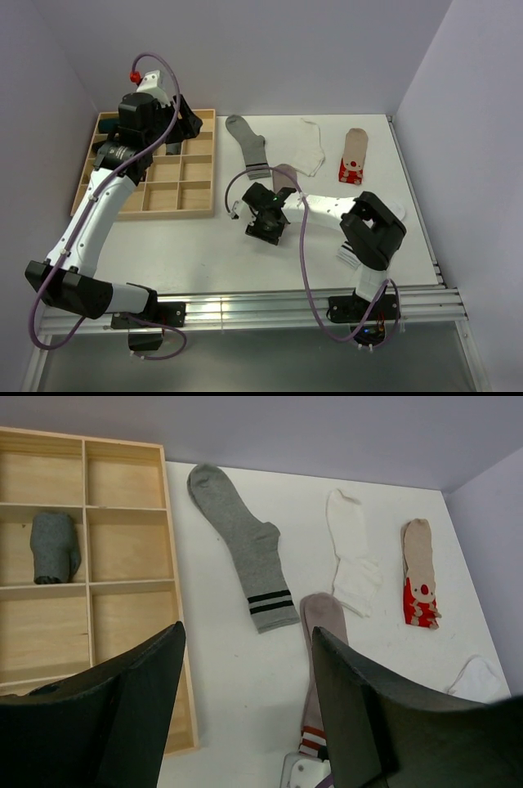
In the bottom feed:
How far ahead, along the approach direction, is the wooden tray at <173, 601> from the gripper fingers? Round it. The approach depth from the fingertips to the wooden tray at <173, 601> is about 20 cm.
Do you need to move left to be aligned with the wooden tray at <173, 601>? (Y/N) Y.
